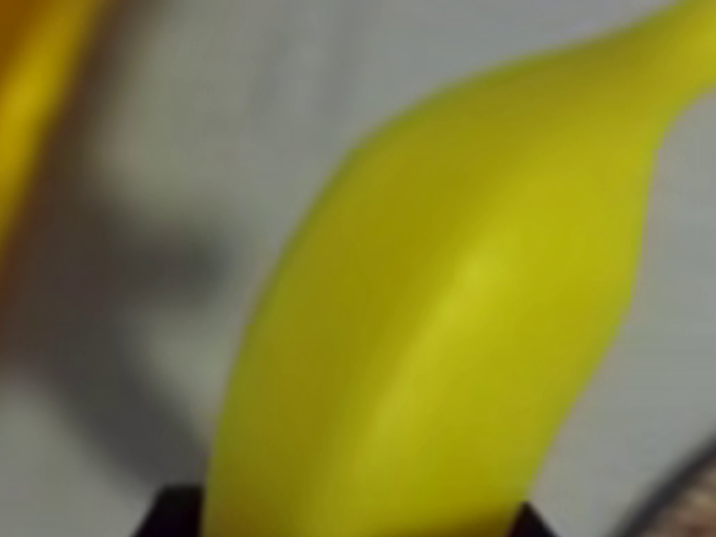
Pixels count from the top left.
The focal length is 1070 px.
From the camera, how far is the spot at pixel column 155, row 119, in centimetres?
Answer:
34.3 cm
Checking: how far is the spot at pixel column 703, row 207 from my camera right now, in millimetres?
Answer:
372 mm
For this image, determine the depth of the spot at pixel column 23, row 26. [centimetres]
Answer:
32.3 cm
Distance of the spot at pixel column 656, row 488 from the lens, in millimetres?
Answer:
364 mm
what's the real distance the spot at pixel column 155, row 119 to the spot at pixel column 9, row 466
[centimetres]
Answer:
12.3 cm
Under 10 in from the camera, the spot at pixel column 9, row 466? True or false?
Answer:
False
